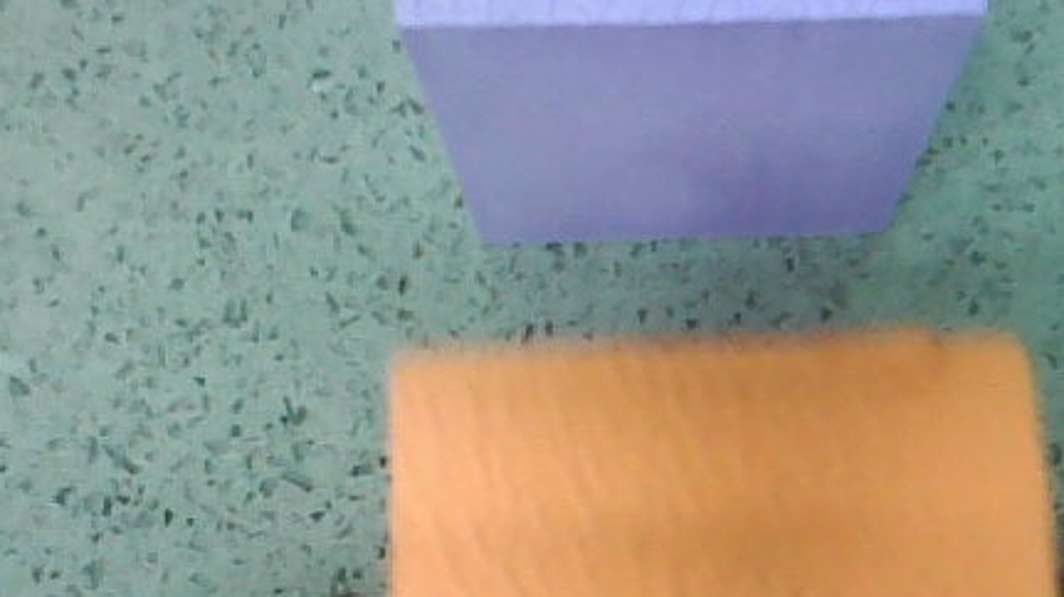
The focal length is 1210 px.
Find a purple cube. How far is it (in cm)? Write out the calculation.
Pixel: (662, 43)
Endpoints: (408, 49), (968, 49)
Size in the image = 968 - 408 = 560 px
Physical size ≈ 5.9 cm
Distance = focal length * physical size / size in the image = 1210 * 5.9 / 560 = 12.7 cm
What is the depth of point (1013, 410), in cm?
11.2
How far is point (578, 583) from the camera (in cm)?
10.7
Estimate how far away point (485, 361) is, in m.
0.114
